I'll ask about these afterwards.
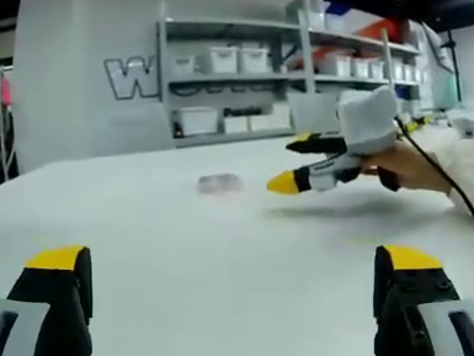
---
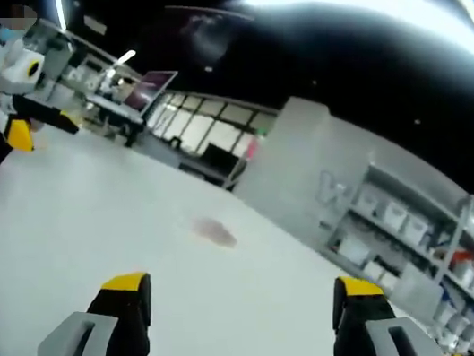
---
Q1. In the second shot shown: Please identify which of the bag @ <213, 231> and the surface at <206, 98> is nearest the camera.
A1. The bag @ <213, 231>

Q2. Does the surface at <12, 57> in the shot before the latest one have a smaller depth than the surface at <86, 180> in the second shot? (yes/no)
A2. No

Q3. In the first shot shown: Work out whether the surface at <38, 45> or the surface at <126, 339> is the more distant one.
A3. The surface at <38, 45>

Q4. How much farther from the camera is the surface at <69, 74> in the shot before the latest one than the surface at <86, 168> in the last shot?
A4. 1.85 m

